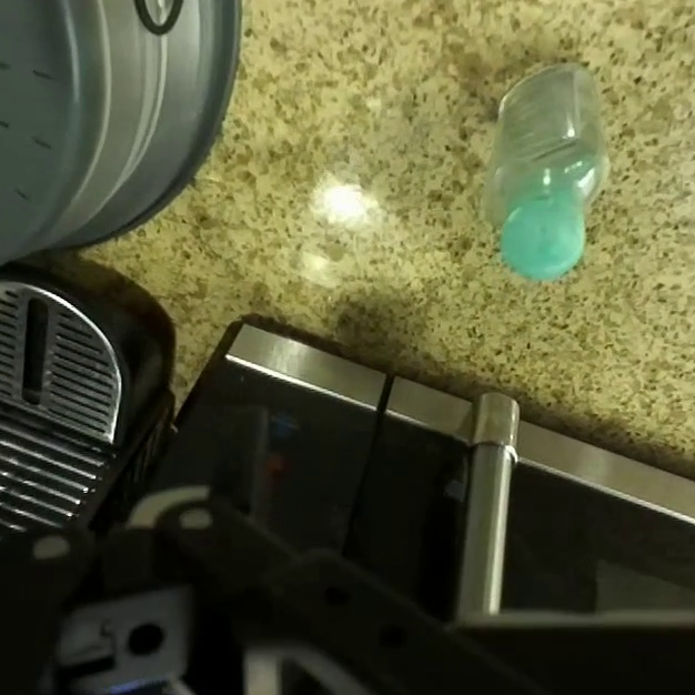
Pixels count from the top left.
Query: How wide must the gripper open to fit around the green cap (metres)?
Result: Around 0.022 metres
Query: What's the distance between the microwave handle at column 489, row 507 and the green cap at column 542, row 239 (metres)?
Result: Around 0.108 metres
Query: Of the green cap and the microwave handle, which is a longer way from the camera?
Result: The microwave handle
